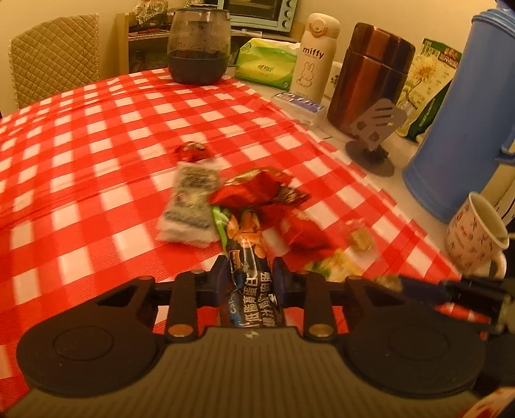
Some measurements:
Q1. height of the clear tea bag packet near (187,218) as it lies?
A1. 2.1 centimetres

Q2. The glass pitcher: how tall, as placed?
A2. 15.0 centimetres

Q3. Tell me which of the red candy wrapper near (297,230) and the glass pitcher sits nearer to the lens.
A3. the red candy wrapper

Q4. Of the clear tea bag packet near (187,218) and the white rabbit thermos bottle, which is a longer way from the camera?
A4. the white rabbit thermos bottle

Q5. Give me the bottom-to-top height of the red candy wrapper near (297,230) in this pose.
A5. 2.8 centimetres

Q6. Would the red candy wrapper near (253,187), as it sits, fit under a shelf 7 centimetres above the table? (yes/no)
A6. yes

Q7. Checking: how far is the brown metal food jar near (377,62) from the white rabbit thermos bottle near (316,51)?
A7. 11.6 centimetres

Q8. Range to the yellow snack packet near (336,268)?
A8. 18.0 centimetres

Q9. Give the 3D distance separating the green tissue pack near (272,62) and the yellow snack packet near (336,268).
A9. 46.2 centimetres

